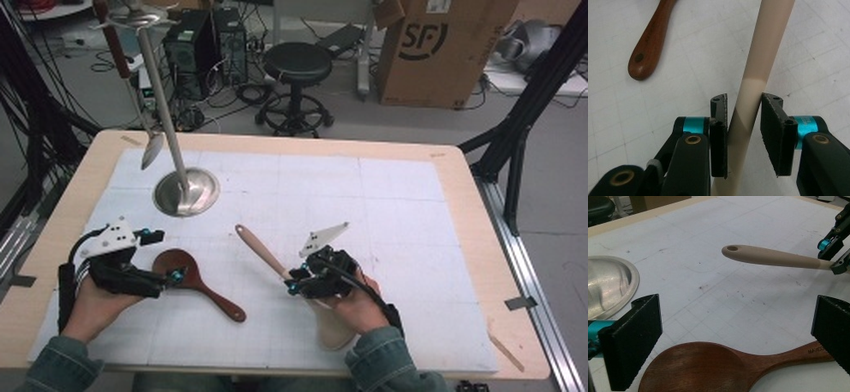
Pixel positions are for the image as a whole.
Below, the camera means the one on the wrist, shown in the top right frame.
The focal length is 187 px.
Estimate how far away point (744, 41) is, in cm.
16.9
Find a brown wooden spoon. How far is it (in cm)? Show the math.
Pixel: (647, 47)
Endpoints: (643, 34), (663, 43)
Apparent span = sqrt((663 - 643)^2 + (43 - 34)^2) = 22 px
Actual span: about 2.0 cm
Depth = focal length * actual span / apparent span = 187 * 2.0 / 22 = 17.0 cm
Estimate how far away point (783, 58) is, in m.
0.157
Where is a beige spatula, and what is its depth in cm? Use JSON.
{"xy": [767, 42], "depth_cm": 9.1}
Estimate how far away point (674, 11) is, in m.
0.197
